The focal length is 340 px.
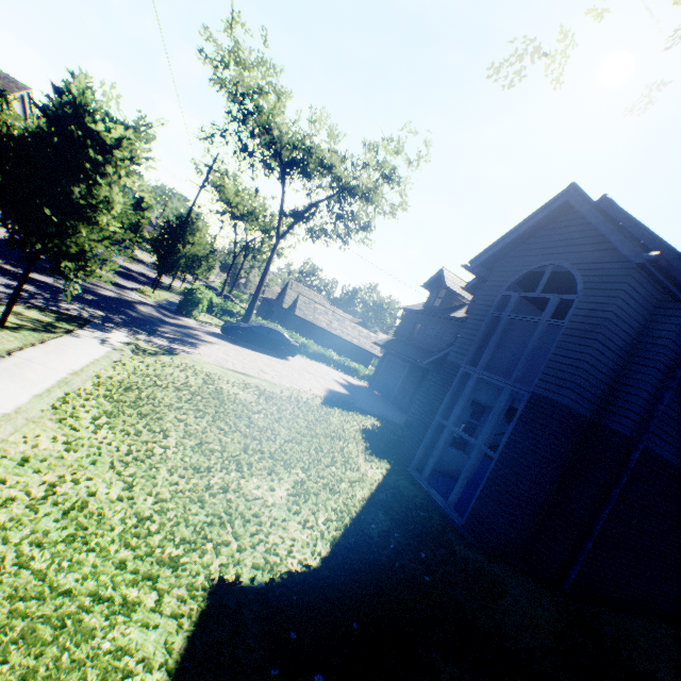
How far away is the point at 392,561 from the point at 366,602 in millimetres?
1326

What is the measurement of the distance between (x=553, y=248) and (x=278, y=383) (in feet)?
36.9

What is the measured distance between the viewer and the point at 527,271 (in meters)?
9.62

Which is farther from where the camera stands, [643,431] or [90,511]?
[643,431]

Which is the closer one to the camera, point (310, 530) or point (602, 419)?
point (310, 530)

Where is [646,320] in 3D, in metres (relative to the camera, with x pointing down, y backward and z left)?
(-0.43, -7.48, -6.72)

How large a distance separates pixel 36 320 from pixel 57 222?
333cm

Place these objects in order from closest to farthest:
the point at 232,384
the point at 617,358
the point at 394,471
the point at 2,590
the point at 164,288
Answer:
1. the point at 2,590
2. the point at 617,358
3. the point at 394,471
4. the point at 232,384
5. the point at 164,288

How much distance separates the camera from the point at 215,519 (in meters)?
5.43

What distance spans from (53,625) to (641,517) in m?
10.7

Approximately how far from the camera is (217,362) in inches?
570

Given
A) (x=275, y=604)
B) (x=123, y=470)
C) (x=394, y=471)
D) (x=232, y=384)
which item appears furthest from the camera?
(x=232, y=384)

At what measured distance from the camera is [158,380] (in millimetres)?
10156

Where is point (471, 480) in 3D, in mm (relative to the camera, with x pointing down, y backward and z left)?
(5349, -13016, -5023)

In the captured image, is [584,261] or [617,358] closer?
[617,358]

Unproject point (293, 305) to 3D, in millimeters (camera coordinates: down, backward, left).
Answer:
(-4164, -41000, 5702)

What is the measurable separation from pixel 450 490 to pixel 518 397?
4.69 m

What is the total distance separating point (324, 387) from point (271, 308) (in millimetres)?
42092

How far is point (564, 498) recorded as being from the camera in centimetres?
741

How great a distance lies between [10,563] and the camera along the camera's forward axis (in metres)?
3.56

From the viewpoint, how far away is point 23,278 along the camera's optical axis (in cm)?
845

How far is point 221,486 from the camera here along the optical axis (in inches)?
250

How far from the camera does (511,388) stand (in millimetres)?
8391
